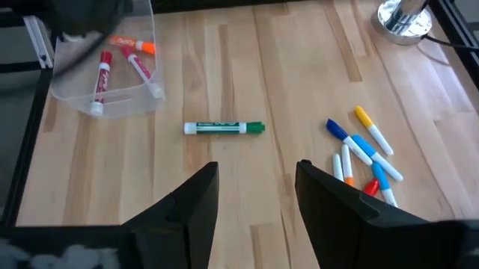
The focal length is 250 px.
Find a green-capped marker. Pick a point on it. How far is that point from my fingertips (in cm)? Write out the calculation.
Where the fingertips would meet: pixel (261, 174), depth: about 10.9 cm
Green-capped marker: pixel (224, 128), depth: about 36.5 cm
Ahead = object depth - fingertip depth = 36.5 - 10.9 = 25.6 cm
Right of the fingertips: about -3.1 cm
Down from the fingertips: about -2.5 cm
Total distance = sqrt(ahead^2 + right^2 + down^2) = sqrt(25.6^2 + (-3.1)^2 + (-2.5)^2) = 25.9 cm
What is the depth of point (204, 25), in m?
0.470
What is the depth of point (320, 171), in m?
0.097
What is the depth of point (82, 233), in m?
0.035
